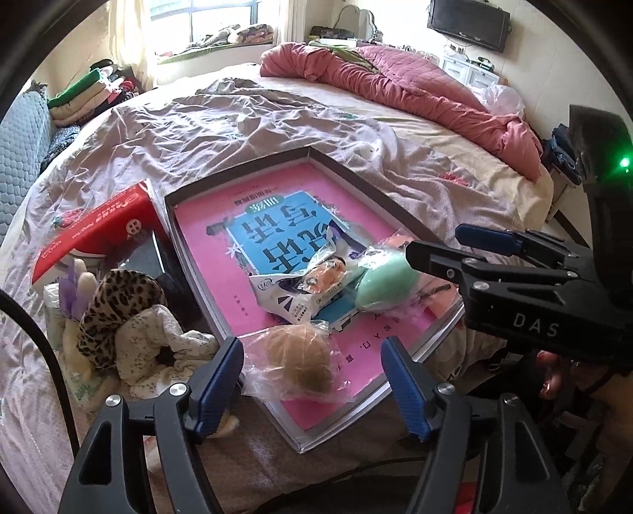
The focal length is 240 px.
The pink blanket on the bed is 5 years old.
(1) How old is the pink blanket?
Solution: 5 years old.
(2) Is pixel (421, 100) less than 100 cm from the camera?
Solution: Yes.
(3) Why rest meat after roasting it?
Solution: Resting helps the meat keep more of its juices when it is sliced.
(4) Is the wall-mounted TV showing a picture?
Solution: No, its screen is dark.
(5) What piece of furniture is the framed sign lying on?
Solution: Bed
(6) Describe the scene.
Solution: Black robot grippers with blue tips reach over an unmade bed in a bright bedroom. A framed pink and blue sign lies on the bed with small wrapped items on top, next to a red box and some soft fabric items. Folded cloths, a window, a pink blanket and a wall-mounted TV are in the background.
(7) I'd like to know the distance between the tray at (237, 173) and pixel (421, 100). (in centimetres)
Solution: 66.0 cm.
